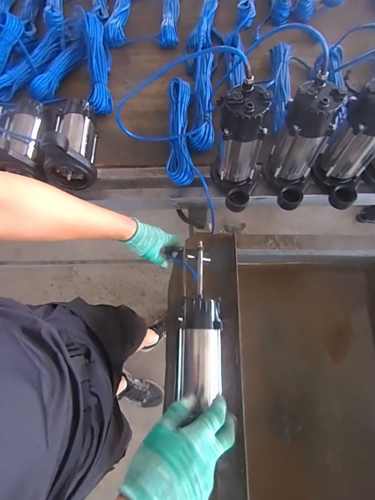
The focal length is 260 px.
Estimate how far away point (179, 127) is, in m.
0.701
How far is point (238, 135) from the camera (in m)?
0.521
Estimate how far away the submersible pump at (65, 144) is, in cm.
67.4
